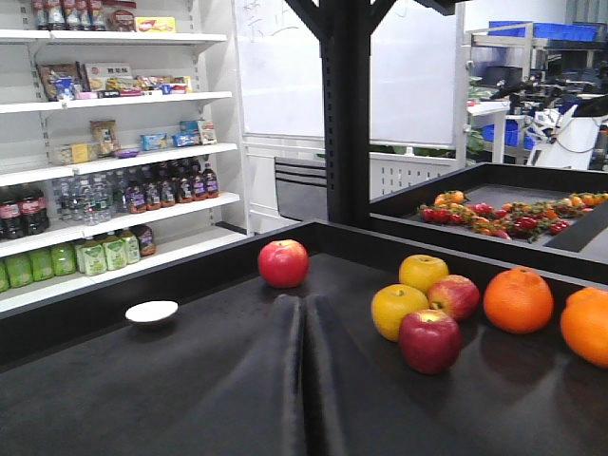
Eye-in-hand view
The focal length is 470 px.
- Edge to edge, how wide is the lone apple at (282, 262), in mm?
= 92
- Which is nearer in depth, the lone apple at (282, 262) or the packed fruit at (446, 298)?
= packed fruit
